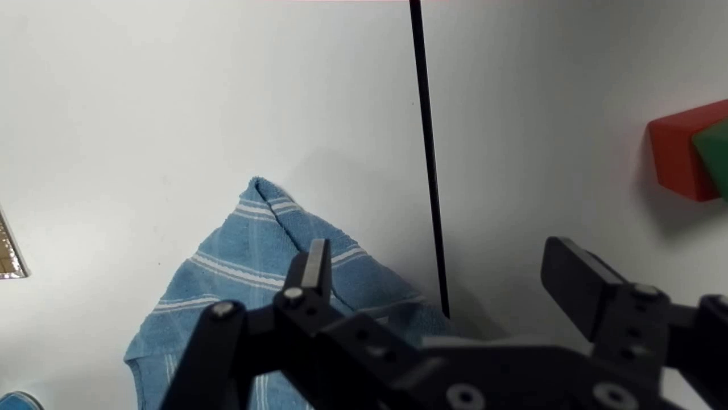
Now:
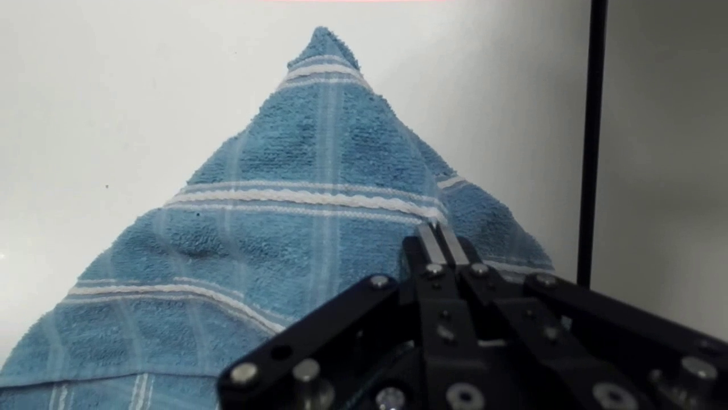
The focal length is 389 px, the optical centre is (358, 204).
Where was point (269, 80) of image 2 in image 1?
[235, 190]
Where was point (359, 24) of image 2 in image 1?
[281, 150]
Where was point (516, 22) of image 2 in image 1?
[377, 139]
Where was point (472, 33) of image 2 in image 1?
[352, 149]
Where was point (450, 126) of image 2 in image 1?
[351, 208]
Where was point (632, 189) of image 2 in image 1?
[463, 233]
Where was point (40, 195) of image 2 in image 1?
[121, 271]
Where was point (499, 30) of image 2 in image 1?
[368, 145]
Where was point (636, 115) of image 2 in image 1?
[459, 190]
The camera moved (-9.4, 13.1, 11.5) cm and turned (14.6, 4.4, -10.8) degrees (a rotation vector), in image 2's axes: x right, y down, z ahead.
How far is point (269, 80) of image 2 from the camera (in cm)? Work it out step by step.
Same point in image 1: (235, 190)
Lens distortion: small
Without the rotation = (235, 190) rotated by (-14.6, -4.4, 10.8) degrees = (194, 264)
Parallax in y = 264 - 80 = 184 px
Pixels from centre = 264 - 204 = 60 px
Depth = (focal length * move down - pixels from centre * move ahead) / parallax = (389 * 13.1 - 60 * 11.5) / 184 = (5095.9 - 690) / 184 = 4405.9 / 184 = 23.9 cm
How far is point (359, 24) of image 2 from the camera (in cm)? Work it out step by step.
Same point in image 1: (281, 150)
Lens distortion: small
Without the rotation = (281, 150) rotated by (-14.6, -4.4, 10.8) degrees = (252, 233)
Parallax in y = 233 - 24 = 209 px
Pixels from centre = 233 - 204 = 29 px
Depth = (focal length * move down - pixels from centre * move ahead) / parallax = (389 * 13.1 - 29 * 11.5) / 209 = (5095.9 - 333.5) / 209 = 4762.4 / 209 = 22.8 cm
